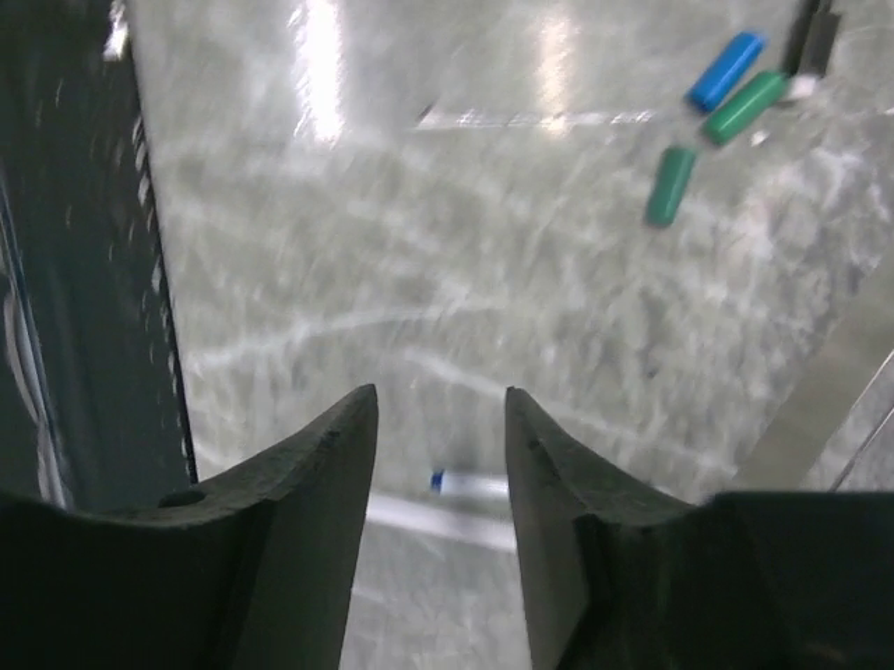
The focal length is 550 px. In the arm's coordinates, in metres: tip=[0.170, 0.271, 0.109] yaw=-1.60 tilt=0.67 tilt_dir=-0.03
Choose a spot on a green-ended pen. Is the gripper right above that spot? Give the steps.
Green-ended pen: at (678, 161)
Going straight down, the gripper lands at: (447, 327)
Offset right in the picture ≈ 0.093 m
Offset up in the picture ≈ 0.071 m
Picture right, in the arm's axes = (cos(yaw), sin(yaw)) = (cos(-1.60), sin(-1.60)) = (-0.029, -1.000)
Picture up, in the arm's axes = (-sin(yaw), cos(yaw)) = (1.000, -0.029)
Move = offset right · picture right + offset up · picture up = 0.093 · (-0.029, -1.000) + 0.071 · (1.000, -0.029) = (0.068, -0.095) m
Target = tip + move = (0.170, 0.271) + (0.068, -0.095) = (0.238, 0.176) m
Distance to move = √(0.068² + (-0.095)²) = 0.117 m
Lined up (within 0.02 m)? 0.117 ≥ 0.02, so no
